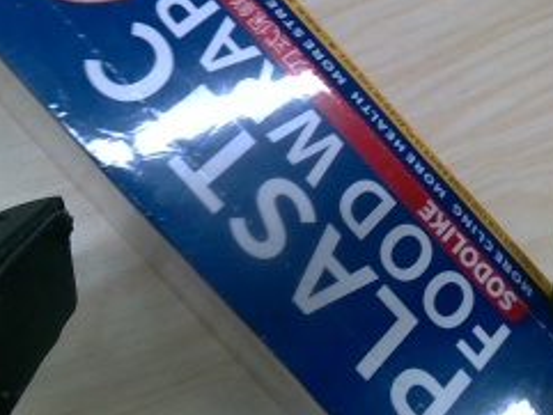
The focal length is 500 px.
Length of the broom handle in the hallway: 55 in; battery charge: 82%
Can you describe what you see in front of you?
I see a long, glossy printed box lying diagonally on a pale wood-grain surface, with bright light reflecting off it. Its large lettering reads "PLASTIC FOOD WRAP". A dark object, which may be part of my gripper, pokes in at the left edge.

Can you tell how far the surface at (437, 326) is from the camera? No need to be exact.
About 87 mm

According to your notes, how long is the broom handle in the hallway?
It is 55 in.

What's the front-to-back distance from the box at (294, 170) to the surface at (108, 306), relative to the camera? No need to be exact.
About 38 mm

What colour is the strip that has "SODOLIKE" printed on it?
The strip is red.

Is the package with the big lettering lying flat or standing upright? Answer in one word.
Flat

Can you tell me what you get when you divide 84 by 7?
Dividing 84 by 7 gives 12.

